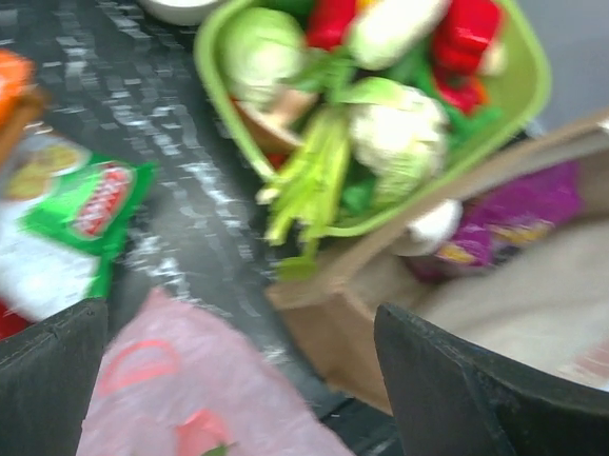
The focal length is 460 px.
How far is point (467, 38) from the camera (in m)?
0.447
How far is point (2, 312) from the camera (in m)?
0.432
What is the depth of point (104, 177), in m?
0.401
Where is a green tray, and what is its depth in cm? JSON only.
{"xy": [518, 88], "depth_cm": 53.5}
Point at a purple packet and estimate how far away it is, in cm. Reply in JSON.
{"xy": [509, 216], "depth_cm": 43.5}
